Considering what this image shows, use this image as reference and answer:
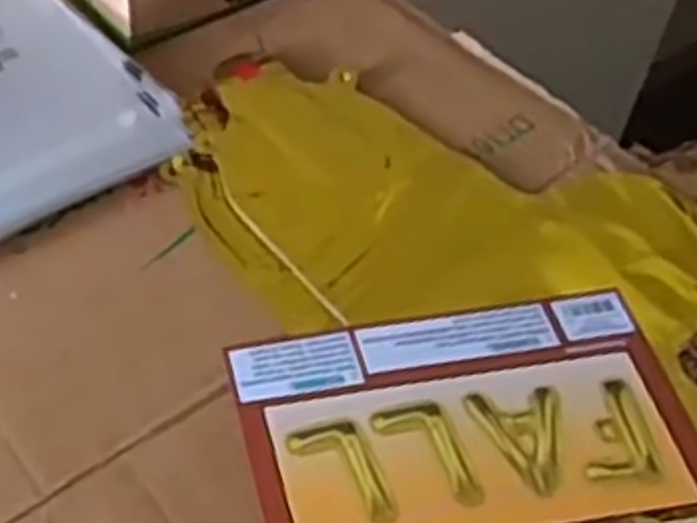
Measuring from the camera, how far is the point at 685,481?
0.521m

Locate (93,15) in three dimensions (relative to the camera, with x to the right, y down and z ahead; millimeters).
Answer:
(-156, -151, 669)

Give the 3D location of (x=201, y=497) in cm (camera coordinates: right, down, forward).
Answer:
(-6.4, 10.1, 48.8)

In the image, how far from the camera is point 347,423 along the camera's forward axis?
51.4cm

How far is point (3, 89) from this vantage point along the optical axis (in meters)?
0.615

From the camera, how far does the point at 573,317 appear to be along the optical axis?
56.6 centimetres

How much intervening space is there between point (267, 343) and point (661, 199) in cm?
22.6

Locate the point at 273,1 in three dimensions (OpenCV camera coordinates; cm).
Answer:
(-4.8, -16.6, 71.2)

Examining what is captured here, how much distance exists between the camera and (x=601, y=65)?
1703 mm

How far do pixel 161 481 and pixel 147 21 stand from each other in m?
0.292

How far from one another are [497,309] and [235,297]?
0.125 metres

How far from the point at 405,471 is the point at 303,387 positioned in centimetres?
5.8

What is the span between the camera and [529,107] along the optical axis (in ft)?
2.184

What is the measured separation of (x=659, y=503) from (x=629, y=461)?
2.1 centimetres

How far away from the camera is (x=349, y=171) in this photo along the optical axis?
23.88 inches

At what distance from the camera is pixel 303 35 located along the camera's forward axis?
688mm

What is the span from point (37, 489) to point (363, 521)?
0.139m

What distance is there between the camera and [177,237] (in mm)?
577

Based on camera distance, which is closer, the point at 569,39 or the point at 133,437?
the point at 133,437

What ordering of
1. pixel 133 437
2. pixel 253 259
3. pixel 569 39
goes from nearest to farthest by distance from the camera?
pixel 133 437, pixel 253 259, pixel 569 39

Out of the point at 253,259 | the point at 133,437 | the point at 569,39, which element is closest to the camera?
the point at 133,437
